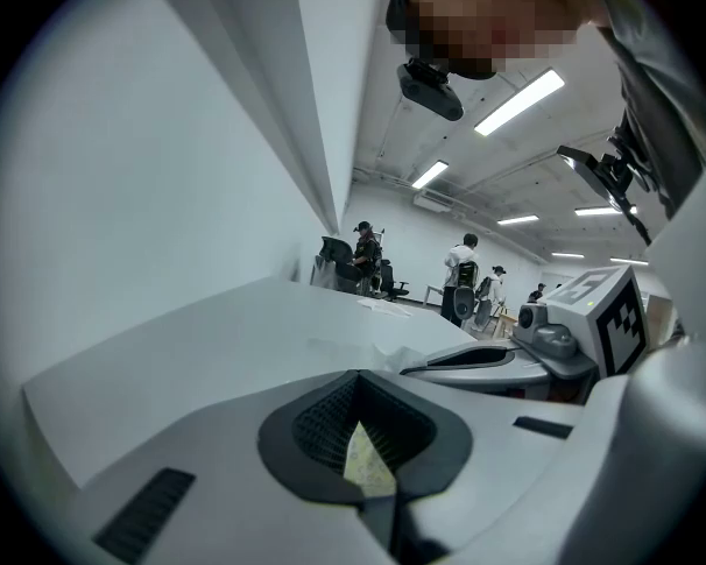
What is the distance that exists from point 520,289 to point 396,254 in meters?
4.747

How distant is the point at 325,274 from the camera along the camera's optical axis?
135.2 cm

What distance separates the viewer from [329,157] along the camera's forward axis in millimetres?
957

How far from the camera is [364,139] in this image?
271.7cm

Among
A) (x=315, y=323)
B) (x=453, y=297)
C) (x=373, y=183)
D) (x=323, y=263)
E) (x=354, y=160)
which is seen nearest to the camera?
(x=315, y=323)

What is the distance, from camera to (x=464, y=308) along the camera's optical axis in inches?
85.43

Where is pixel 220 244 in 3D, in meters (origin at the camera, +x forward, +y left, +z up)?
(0.470, 0.411, 0.121)

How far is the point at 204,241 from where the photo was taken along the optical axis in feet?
1.299

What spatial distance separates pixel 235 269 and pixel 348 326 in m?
0.466

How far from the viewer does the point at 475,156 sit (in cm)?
243.3

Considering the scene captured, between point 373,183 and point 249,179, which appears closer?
point 249,179

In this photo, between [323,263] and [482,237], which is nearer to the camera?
[323,263]

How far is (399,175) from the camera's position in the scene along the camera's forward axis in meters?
3.898

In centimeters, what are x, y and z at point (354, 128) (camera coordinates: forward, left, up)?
(188.1, -1.3, 201.6)

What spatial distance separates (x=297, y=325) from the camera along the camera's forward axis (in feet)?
1.519

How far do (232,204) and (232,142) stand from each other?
18.9 cm

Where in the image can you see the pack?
(365, 461)

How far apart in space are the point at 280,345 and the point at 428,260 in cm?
495.0
